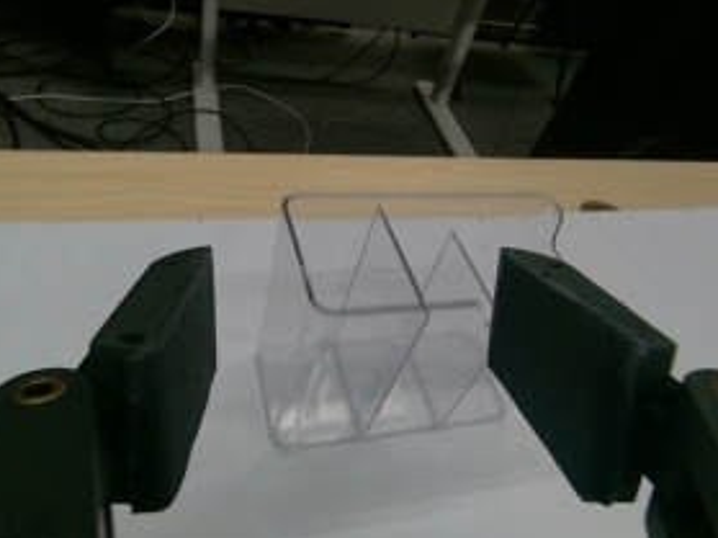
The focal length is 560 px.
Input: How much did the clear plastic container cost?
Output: I can't tell its price from the photo.
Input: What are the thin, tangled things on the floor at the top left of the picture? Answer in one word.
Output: Cables
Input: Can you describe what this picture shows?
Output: A clear plastic organizer with dividers sits on a white surface between two dark gripper fingers, with a wooden edge, metal legs and tangled cables on the floor behind it.
Input: Give me the direct distance from the organizer near [379, 325] to the point at [310, 127].
Output: 148.8cm
